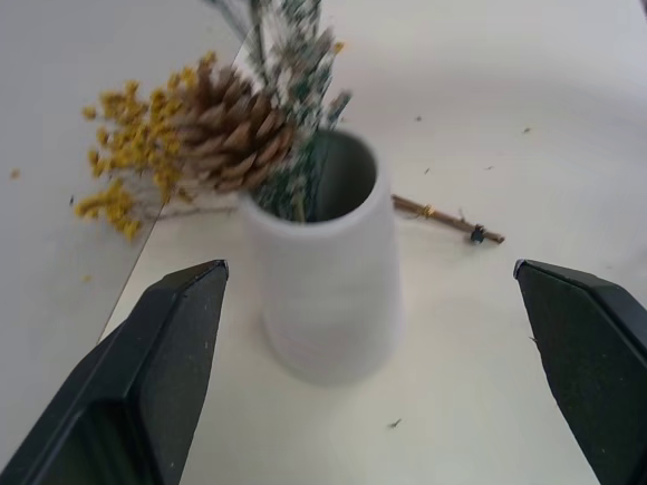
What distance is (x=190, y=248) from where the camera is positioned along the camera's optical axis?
12.37 inches

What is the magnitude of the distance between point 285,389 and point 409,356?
74 mm

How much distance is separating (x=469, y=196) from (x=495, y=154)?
0.160 ft

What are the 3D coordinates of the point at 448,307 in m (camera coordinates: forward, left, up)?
(0.269, -0.077, -0.040)

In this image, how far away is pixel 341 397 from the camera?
246mm

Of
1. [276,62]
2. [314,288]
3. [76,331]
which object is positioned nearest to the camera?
[276,62]

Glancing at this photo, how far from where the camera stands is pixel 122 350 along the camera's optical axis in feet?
0.21

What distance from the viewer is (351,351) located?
21.7 cm

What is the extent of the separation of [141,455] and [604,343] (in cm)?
7.4

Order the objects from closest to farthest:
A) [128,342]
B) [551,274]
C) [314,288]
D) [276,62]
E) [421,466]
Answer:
[128,342] → [551,274] → [276,62] → [314,288] → [421,466]

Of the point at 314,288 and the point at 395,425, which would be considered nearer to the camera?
the point at 314,288

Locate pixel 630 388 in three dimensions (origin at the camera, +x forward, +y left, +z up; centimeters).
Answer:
(6.4, -4.6, -2.2)

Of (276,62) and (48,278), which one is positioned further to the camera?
(48,278)

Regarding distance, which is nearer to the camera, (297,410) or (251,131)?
(251,131)

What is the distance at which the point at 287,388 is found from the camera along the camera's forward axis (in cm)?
25.1

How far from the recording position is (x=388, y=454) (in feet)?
0.75

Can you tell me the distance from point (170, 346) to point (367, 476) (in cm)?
19.1

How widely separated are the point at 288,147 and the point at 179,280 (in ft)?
0.24

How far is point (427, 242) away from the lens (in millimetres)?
296

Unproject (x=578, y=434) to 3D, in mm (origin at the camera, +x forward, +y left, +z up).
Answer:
(80, -47, -35)

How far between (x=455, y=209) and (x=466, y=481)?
0.17 metres

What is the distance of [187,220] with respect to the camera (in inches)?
12.91

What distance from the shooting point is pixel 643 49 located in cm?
39.1
